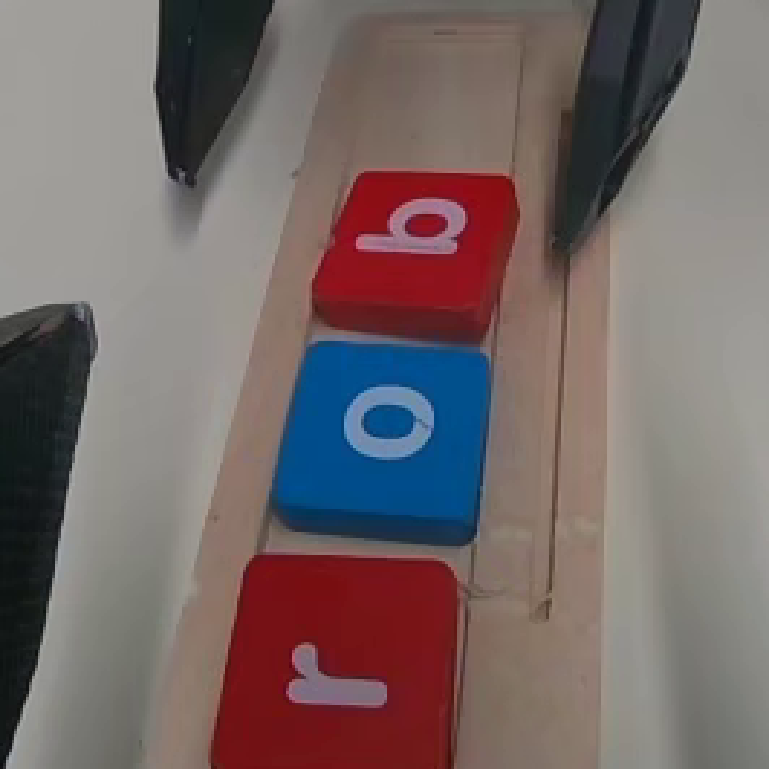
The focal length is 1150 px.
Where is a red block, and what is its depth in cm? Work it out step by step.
Position in the image: (417, 258)
Opposite edges: (331, 244), (507, 261)
Size in the image = √((507 - 331)² + (261 - 244)²) = 177 px
Actual size ≈ 3.1 cm
Depth = focal length · actual size / size in the image = 1150 · 3.1 / 177 = 20.1 cm
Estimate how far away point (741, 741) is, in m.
0.16
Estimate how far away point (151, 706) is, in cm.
16.6
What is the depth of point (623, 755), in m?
0.16
